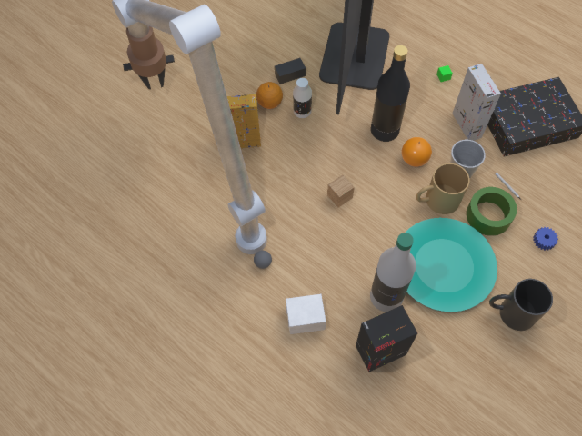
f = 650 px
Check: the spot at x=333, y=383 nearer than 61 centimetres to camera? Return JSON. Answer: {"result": false}
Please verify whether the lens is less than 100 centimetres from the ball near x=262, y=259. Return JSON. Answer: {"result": false}
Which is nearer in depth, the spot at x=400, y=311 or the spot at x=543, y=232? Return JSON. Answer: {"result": "spot at x=400, y=311"}
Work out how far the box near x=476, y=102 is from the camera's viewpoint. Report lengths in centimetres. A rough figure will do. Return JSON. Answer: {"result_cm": 157}
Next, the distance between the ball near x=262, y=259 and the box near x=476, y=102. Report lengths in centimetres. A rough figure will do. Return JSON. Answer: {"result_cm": 64}
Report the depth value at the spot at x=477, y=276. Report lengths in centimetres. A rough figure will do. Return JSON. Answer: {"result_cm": 149}
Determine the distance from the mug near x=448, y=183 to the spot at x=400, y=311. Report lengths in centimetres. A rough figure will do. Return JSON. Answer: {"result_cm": 44}
